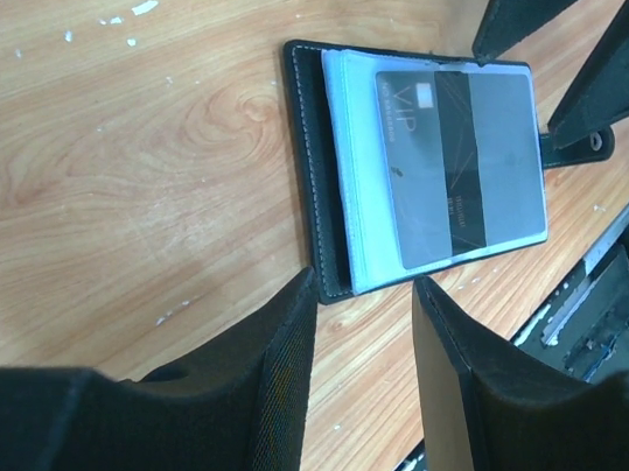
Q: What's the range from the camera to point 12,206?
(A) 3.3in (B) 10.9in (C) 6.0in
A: (C) 6.0in
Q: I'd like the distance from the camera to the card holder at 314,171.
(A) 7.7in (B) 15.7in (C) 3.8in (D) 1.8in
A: (A) 7.7in
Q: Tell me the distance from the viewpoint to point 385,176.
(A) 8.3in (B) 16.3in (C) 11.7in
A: (A) 8.3in
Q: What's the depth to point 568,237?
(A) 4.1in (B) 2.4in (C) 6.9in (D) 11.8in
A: (D) 11.8in
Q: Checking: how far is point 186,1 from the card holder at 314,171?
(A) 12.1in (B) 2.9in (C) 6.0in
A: (B) 2.9in
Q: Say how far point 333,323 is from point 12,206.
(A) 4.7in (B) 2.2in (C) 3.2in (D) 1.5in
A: (A) 4.7in
